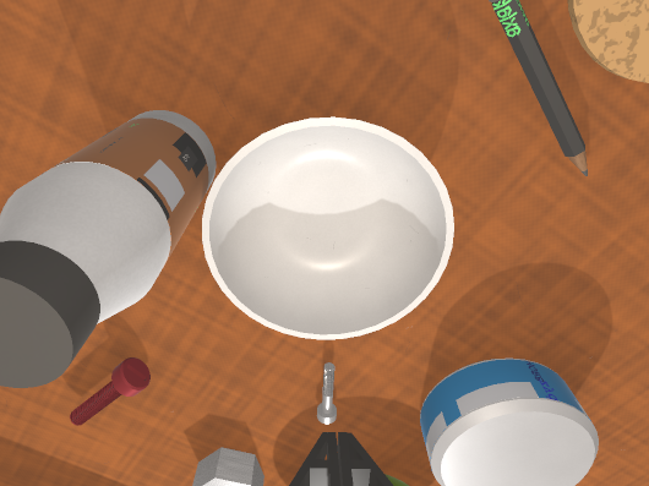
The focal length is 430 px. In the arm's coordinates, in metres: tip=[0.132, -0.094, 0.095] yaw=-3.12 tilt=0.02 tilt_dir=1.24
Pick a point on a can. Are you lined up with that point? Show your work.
Can: at (507, 433)
Going straight down, the gripper lands at: (328, 288)
Offset right in the picture: about 0.090 m
Offset up in the picture: about -0.068 m
Picture right, in the arm's axes = (cos(yaw), sin(yaw)) = (cos(-3.12), sin(-3.12)) = (-1.000, -0.022)
Picture up, in the arm's axes = (-sin(yaw), cos(yaw)) = (0.022, -1.000)
Move = offset right * picture right + offset up * picture up = 0.090 * (-1.000, -0.022) + (-0.068) * (0.022, -1.000) = (-0.091, 0.066) m
New position = tip + move = (0.132, -0.094) + (-0.091, 0.066) = (0.041, -0.028) m
Distance to move = sqrt((-0.091)^2 + 0.066^2) = 0.112 m
Lined up (within 0.02 m)? 0.112 >= 0.02, so no
